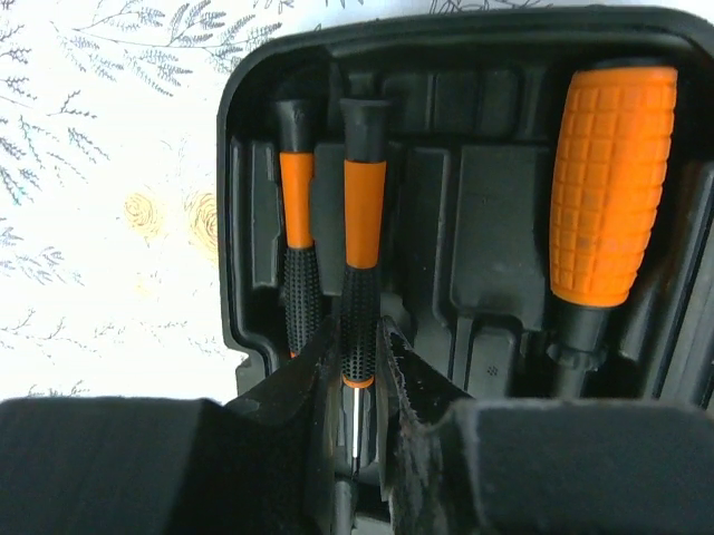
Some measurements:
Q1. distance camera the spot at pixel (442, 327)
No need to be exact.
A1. About 15 centimeters.

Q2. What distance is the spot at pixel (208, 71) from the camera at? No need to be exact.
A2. 17 centimeters from the camera.

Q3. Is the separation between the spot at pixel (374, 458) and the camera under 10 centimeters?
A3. No

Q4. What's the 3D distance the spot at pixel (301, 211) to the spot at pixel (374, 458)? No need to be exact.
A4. Roughly 10 centimeters in a straight line.

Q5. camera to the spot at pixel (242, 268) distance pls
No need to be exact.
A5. About 16 centimeters.

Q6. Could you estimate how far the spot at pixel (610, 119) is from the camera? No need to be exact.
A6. Its depth is about 11 centimeters.

